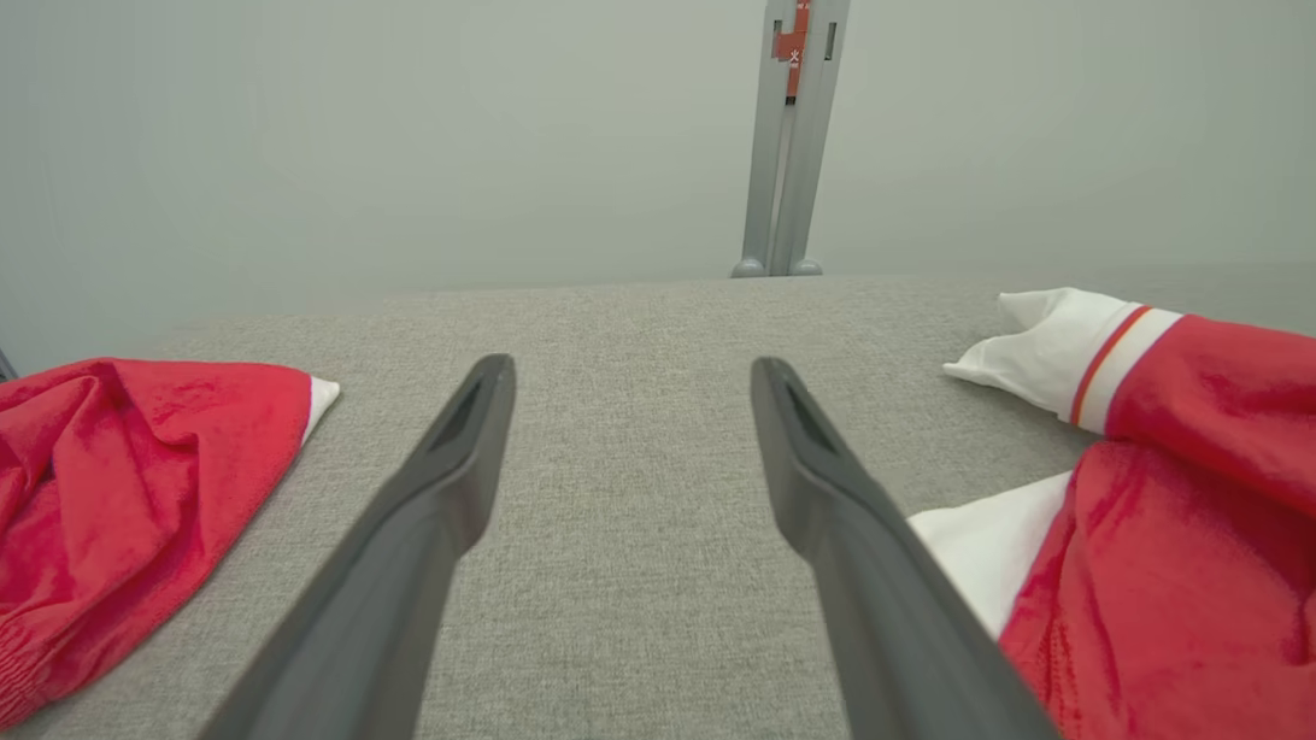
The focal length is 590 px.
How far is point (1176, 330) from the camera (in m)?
0.213
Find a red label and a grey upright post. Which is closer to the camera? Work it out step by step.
Red label: pixel (794, 43), depth ≈ 59.0 cm
Grey upright post: pixel (777, 170), depth ≈ 66.2 cm
Compare the depths: 59.0 < 66.2
Answer: red label
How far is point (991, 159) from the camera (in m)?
0.651
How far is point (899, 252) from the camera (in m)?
0.712
